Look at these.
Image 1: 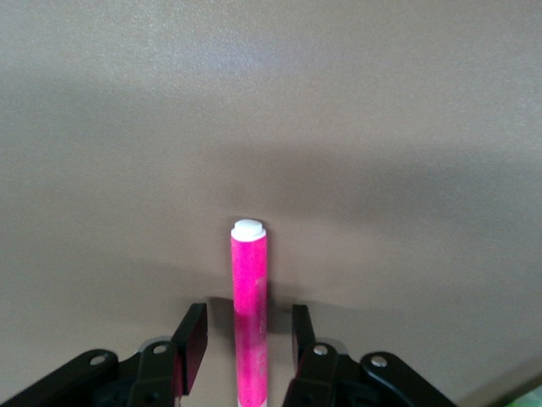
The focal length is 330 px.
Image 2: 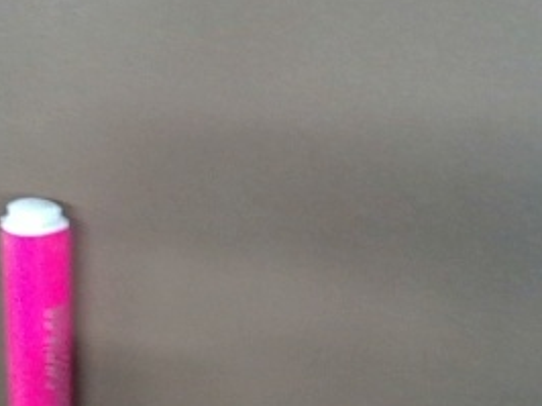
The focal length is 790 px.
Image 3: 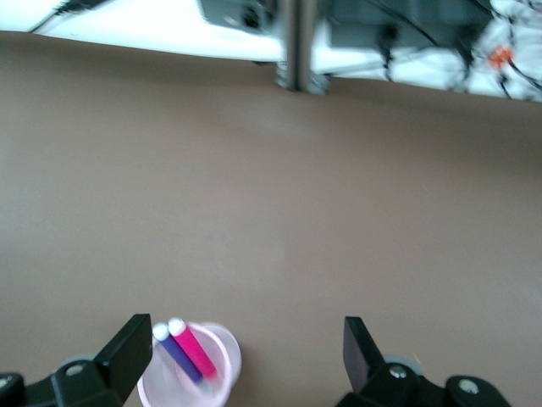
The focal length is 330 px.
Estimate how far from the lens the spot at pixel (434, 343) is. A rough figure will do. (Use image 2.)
20 centimetres
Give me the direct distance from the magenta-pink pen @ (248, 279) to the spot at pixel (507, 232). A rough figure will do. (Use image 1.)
11 centimetres
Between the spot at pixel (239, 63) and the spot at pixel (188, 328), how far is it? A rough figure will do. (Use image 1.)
11 centimetres
